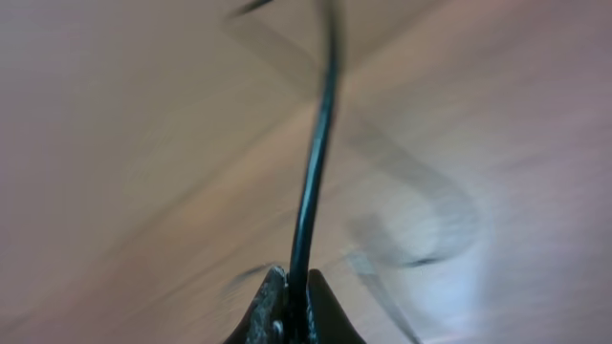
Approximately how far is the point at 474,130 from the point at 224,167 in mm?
442

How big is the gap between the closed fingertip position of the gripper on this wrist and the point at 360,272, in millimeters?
353

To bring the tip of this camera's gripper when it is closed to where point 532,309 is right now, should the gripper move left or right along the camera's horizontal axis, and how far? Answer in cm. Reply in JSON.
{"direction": "right", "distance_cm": 22.5}

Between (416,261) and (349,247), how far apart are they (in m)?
0.10

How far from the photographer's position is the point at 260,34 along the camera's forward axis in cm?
40.4

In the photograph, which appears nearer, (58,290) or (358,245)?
(358,245)

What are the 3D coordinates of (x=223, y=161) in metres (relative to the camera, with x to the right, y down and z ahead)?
(-0.156, -0.017, 0.605)

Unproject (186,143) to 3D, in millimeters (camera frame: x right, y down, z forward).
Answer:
(-202, -47, 538)

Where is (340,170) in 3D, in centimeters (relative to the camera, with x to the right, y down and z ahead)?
(6.0, 0.0, 49.2)

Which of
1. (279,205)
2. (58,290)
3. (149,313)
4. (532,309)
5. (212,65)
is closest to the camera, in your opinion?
(532,309)

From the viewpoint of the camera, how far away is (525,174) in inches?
13.27

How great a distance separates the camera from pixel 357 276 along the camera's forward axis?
0.42 meters

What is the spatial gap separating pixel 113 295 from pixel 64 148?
1.775ft

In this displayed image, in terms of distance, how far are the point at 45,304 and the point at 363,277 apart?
98.8cm

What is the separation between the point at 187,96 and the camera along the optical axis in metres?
0.46

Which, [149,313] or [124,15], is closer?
[124,15]

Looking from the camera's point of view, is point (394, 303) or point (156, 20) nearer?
point (156, 20)

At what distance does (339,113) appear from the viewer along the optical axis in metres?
0.53

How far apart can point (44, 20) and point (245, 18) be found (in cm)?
21.2

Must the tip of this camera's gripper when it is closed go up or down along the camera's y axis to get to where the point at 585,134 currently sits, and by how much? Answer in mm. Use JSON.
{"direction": "up", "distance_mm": 72}

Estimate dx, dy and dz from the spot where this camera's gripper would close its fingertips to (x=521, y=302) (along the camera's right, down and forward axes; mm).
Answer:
(219, 97, 213)

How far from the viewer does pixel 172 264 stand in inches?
27.80

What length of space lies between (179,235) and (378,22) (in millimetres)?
606

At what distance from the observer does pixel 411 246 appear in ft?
1.28

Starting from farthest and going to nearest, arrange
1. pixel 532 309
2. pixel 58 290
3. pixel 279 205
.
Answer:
pixel 58 290, pixel 279 205, pixel 532 309

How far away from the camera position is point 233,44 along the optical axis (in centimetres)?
40.6

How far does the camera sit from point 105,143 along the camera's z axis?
1.609ft
